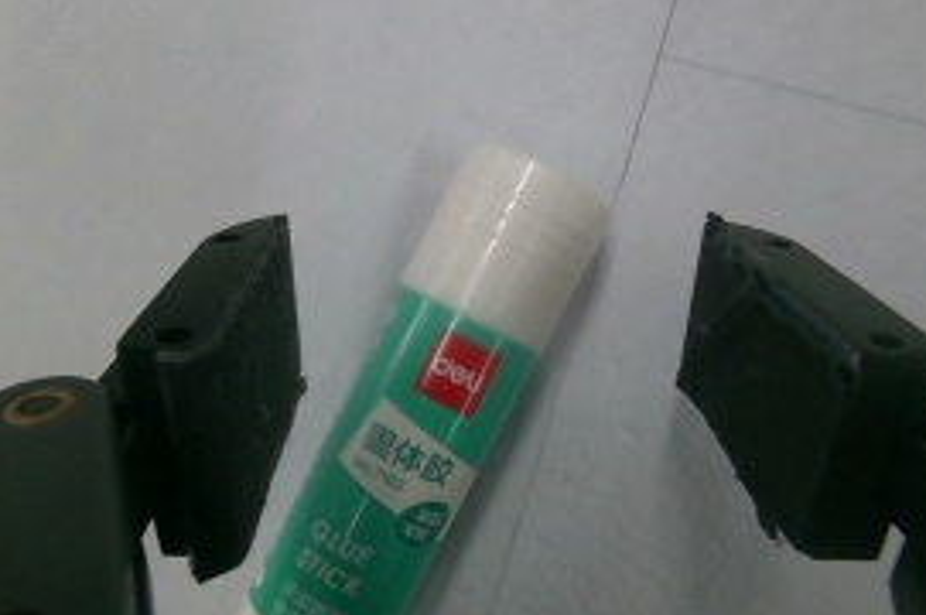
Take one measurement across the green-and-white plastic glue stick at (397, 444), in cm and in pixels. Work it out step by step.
True size ~ 2.3 cm
Opposite edges: (341, 415), (474, 485)
Size in the image = sqrt((474 - 341)**2 + (485 - 415)**2) = 150 px
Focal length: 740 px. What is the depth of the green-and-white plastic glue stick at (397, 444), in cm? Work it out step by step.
Depth = focal length * true size / size in the image = 740 * 2.3 / 150 = 11.3 cm
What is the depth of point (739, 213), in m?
0.13
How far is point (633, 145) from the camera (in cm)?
13.0
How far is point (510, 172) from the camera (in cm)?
11.0
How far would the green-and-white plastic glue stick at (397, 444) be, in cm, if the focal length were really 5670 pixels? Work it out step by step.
Depth = focal length * true size / size in the image = 5670 * 2.3 / 150 = 86.9 cm
